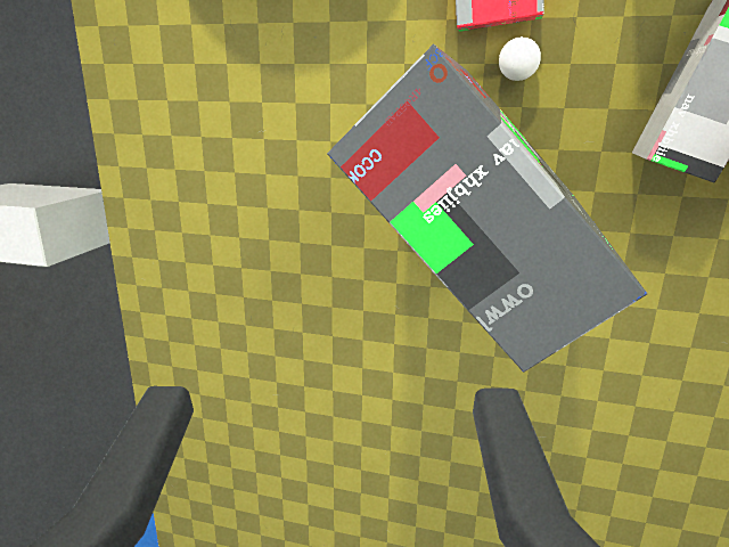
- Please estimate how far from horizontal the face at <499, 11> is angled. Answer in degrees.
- 0 degrees
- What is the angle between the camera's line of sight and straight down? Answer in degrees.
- 24 degrees
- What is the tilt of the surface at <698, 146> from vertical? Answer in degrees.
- 90 degrees
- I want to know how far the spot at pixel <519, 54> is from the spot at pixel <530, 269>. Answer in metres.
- 0.194 m
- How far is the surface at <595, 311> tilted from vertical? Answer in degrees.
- 90 degrees
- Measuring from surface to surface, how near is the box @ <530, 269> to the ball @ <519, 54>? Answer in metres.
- 0.016 m
